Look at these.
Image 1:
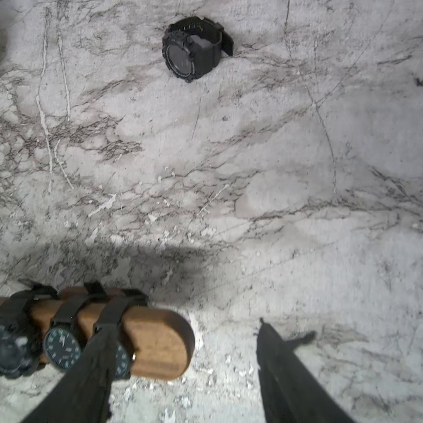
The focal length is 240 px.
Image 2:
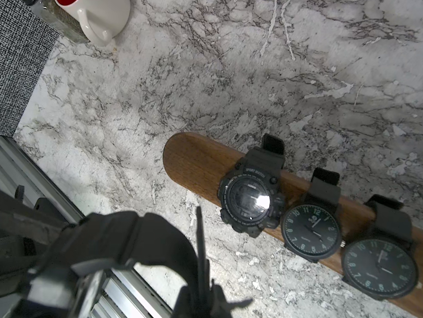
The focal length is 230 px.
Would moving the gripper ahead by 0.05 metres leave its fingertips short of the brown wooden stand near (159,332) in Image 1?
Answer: Yes
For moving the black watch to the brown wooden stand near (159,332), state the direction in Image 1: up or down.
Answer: Down
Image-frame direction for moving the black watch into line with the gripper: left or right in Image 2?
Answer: Left
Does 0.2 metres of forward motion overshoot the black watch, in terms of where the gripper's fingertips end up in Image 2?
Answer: Yes
